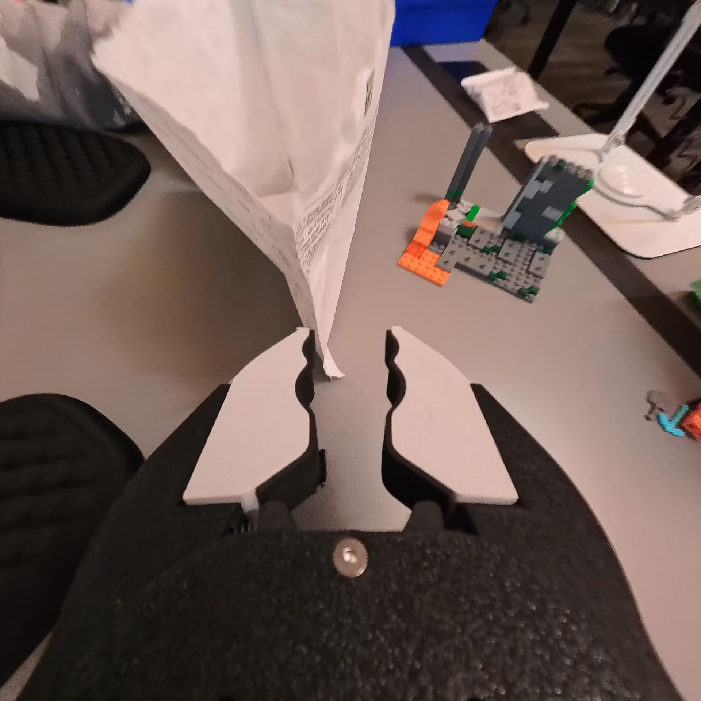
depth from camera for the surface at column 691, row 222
It's 35.5 centimeters away.
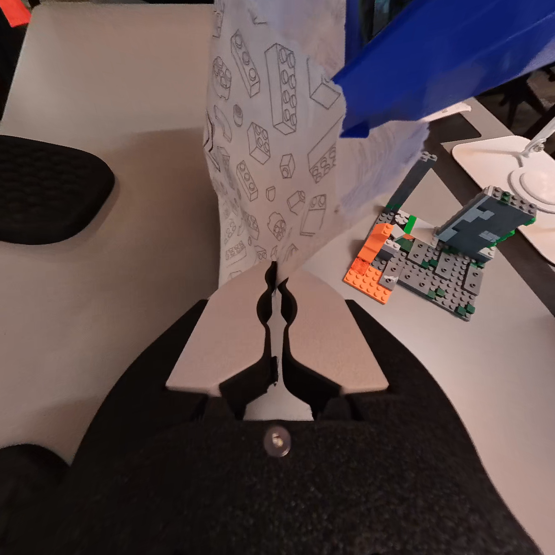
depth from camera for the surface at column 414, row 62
It's 6.7 centimeters away.
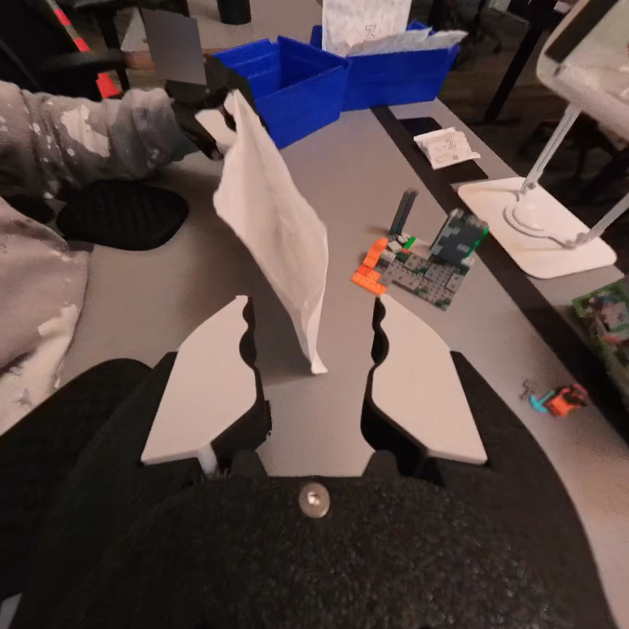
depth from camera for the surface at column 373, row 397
It's 7.4 centimeters away.
